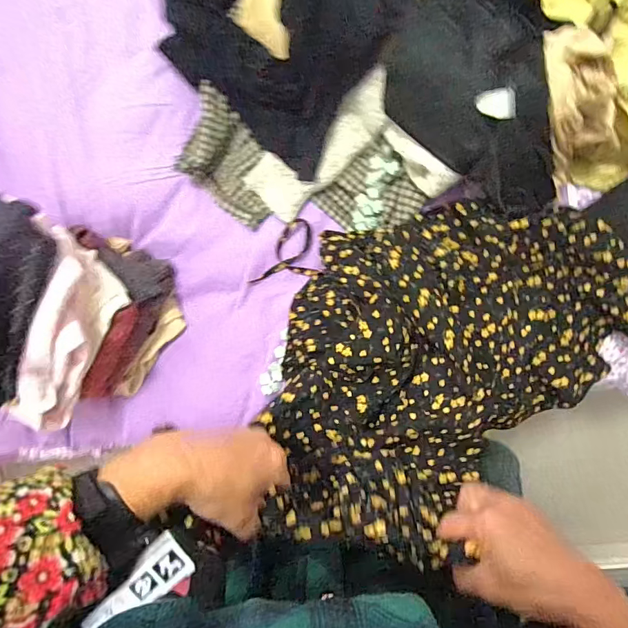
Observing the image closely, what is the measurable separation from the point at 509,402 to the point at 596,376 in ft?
0.40

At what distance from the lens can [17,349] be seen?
54.0cm

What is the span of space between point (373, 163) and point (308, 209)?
11.5 centimetres

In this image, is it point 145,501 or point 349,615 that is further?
point 145,501

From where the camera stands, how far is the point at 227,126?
0.61 m

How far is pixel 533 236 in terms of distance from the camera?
0.50 metres

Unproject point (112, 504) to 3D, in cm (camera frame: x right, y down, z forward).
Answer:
(-11.6, 11.2, 27.0)

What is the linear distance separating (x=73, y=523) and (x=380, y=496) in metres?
0.26

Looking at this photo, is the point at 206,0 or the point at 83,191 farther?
the point at 83,191

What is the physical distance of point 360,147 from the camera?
562mm

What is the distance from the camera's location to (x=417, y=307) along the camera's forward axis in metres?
0.50

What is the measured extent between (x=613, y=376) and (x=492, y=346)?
0.18 m

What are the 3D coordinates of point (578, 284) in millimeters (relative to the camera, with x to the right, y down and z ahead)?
(331, -37, 486)

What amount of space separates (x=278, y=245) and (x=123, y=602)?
0.45 m

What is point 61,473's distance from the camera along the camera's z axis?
27.6 centimetres

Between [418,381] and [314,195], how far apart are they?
0.30m

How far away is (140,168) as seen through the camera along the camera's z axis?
0.68 meters

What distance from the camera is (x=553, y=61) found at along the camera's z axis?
0.38 metres

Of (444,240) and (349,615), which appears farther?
(444,240)

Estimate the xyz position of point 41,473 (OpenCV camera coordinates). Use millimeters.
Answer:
(-158, 95, 276)

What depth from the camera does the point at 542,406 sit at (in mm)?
571

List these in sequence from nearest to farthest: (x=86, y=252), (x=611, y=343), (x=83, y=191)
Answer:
(x=611, y=343) → (x=86, y=252) → (x=83, y=191)

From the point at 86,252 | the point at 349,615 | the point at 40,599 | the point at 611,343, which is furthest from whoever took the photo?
the point at 86,252
